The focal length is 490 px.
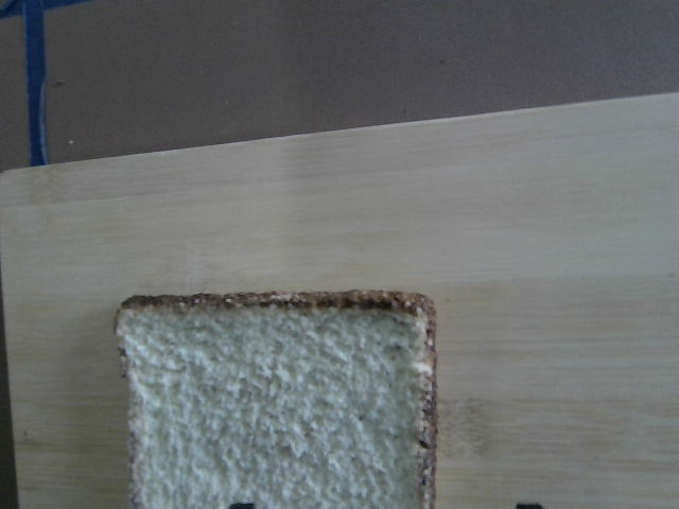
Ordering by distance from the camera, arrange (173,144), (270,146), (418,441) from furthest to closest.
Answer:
(173,144) > (270,146) > (418,441)

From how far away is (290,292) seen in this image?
0.174 metres

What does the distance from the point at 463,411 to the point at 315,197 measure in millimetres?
87

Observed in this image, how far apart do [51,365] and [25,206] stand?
0.064m

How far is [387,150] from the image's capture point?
16.8 cm

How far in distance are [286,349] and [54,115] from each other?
0.487ft

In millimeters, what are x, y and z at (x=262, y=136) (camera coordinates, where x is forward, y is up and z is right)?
(190, 45, -30)

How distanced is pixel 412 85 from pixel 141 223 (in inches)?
4.45

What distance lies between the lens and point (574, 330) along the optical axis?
0.154 meters

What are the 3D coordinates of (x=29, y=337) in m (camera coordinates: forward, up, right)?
(0.195, -0.034, -0.124)

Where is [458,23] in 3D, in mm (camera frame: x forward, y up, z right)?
(174, 81, 42)

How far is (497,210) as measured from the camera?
0.161 m

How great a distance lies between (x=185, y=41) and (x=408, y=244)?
4.81 inches

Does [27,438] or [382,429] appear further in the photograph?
[27,438]

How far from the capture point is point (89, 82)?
20.6 cm

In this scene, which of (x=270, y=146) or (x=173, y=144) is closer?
(x=270, y=146)

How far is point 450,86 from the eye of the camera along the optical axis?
0.574ft

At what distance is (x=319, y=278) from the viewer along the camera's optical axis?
0.565 feet

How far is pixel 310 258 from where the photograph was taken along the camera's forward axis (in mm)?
173

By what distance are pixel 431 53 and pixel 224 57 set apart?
80 mm

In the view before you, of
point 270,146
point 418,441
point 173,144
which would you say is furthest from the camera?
point 173,144

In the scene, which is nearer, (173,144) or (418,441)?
(418,441)

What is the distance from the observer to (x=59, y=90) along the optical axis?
0.209 m
